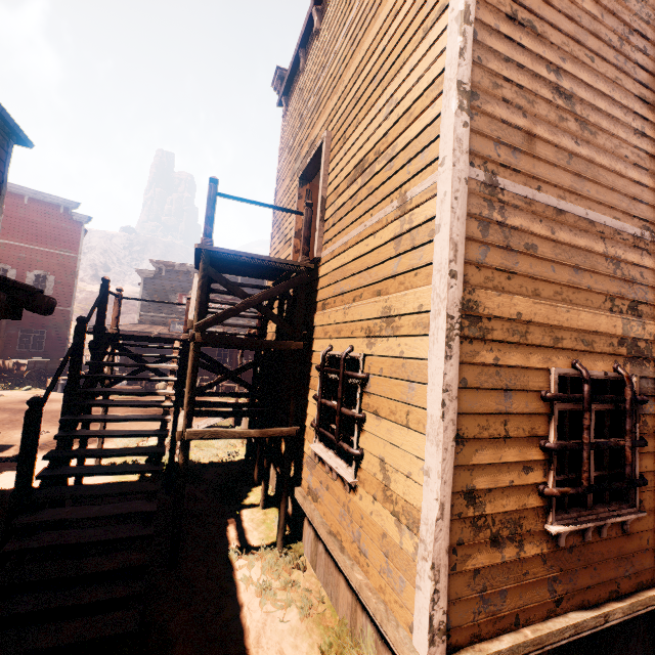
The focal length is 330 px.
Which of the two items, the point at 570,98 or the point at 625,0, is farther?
the point at 625,0

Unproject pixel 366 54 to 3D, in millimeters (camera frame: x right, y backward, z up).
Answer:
(579, -4816, 4011)

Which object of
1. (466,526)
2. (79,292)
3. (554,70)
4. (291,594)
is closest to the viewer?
(466,526)

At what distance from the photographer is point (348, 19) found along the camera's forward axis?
5.67m

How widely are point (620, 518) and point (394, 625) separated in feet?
8.36

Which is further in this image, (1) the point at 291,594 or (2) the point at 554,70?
(1) the point at 291,594

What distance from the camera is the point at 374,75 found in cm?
448

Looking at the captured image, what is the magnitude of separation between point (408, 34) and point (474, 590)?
5.63m

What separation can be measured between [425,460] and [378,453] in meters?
0.79

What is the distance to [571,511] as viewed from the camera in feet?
10.7

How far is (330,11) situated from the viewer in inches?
268

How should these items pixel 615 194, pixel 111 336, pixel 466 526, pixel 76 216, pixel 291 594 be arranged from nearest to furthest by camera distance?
pixel 466 526 → pixel 615 194 → pixel 291 594 → pixel 111 336 → pixel 76 216

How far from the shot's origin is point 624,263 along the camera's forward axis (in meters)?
3.75

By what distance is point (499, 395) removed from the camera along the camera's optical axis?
294 cm

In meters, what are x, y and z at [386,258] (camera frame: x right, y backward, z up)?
(0.66, -3.69, 0.78)

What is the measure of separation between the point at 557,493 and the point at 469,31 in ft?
14.0

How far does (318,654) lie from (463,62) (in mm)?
6115

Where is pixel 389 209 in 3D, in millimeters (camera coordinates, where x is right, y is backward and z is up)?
(705, -3730, 1346)

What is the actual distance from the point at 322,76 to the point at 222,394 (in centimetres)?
798

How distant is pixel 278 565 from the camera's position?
194 inches

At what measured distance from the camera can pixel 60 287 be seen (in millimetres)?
23750

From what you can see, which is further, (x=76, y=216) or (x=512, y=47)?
(x=76, y=216)

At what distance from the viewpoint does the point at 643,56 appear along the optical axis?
4.07 meters
